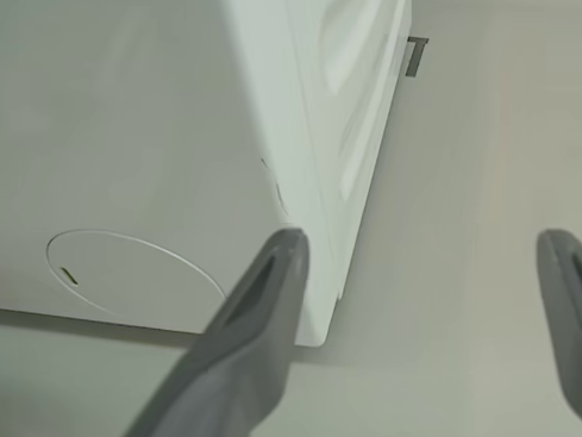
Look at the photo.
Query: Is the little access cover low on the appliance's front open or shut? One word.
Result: Shut
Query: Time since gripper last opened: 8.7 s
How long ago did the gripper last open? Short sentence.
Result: The gripper last opened 8.7 s ago.
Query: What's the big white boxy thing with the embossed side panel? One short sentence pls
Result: It looks like a washing machine.
Query: How far does the camera sit from the surface at (x=349, y=242)? [cm] Just the number.
Result: 45
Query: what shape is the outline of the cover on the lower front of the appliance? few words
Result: Round, like a circle
Query: How far does the camera sit from the surface at (x=440, y=362)? [cm] Just the number.
Result: 40
Query: So is the surface at (x=174, y=88) further from the camera than 50 cm, would you say? Yes or no?
Result: no
Query: The washing machine at (x=55, y=64) is less than 18 cm from camera, true? Yes or no?
Result: no
